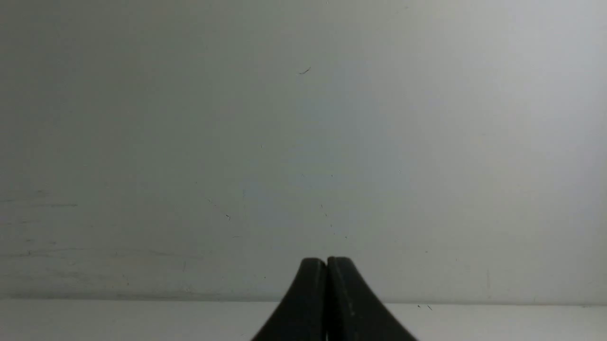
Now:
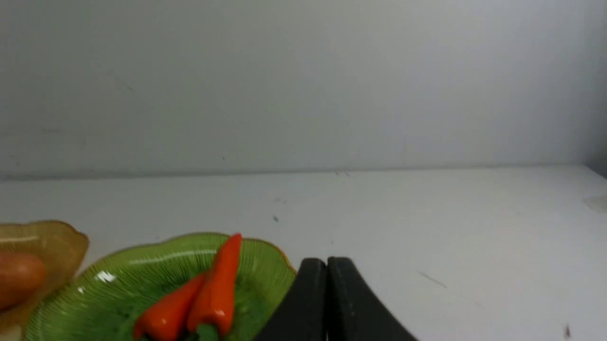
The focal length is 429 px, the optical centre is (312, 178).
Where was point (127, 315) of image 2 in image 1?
out of view
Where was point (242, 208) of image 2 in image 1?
out of view
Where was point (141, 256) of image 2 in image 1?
out of view
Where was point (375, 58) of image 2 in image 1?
[456, 199]
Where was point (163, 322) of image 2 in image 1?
out of view
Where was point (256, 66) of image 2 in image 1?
[343, 204]
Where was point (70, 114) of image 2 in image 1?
[181, 244]
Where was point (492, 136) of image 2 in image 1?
[586, 277]
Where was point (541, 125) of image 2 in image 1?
out of view
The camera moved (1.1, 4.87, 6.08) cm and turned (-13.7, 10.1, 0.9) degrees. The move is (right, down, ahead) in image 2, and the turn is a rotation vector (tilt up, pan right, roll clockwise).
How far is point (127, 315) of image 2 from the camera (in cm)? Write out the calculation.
Same point in image 1: out of view, so can't triangulate
Estimated depth ≈ 44.7 cm
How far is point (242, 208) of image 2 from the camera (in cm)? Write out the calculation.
Same point in image 1: out of view, so can't triangulate
Estimated depth ≈ 67.2 cm
